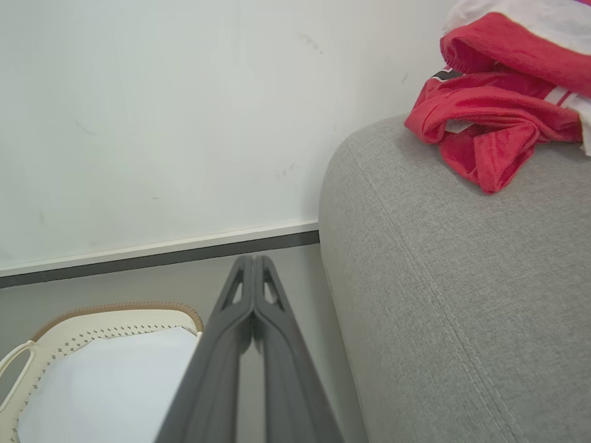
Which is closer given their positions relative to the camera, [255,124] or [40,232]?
[255,124]

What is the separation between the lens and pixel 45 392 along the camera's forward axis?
0.400 metres

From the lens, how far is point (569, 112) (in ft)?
0.868

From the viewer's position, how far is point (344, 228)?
1.206ft

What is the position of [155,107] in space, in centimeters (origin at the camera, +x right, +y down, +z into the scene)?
(-25.4, -20.7, 52.5)

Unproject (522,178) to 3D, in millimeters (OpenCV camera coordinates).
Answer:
(187, -36, 271)

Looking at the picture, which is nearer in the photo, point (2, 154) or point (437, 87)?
point (437, 87)

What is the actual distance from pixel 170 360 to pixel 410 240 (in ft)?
1.359

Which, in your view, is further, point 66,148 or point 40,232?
point 40,232

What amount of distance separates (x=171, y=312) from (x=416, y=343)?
0.375 meters

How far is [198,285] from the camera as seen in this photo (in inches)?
27.03

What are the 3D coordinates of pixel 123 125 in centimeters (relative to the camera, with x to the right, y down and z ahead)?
(-32.3, -18.1, 53.4)

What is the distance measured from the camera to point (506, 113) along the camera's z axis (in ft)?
0.880

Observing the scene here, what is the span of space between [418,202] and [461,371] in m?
0.154

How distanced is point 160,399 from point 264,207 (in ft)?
1.411

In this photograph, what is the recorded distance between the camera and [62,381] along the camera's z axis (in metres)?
0.425

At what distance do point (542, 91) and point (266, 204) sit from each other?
1.617 feet

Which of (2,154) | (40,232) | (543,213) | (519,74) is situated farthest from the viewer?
(40,232)

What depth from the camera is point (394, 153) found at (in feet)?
1.194

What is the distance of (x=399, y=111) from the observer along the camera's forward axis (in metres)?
0.593

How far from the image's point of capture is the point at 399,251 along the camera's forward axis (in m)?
0.272

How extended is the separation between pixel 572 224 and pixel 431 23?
1.404 feet

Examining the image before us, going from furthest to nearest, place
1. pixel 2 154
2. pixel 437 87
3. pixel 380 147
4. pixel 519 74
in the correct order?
1. pixel 2 154
2. pixel 380 147
3. pixel 437 87
4. pixel 519 74
